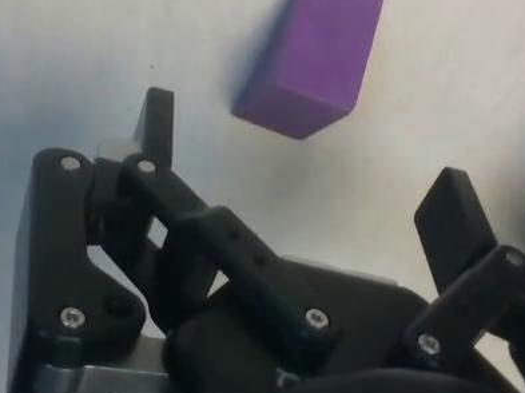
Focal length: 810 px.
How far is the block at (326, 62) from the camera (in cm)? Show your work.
Physical size ≈ 3.3 cm
Edge pixels: (273, 36), (360, 80)
Size in pixels = √((360 - 273)² + (80 - 36)²) = 97 px
Depth = focal length × physical size / size in pixels = 810 × 3.3 / 97 = 27.6 cm
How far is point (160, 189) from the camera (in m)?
0.173
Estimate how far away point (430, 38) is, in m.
0.279
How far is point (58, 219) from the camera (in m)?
0.162
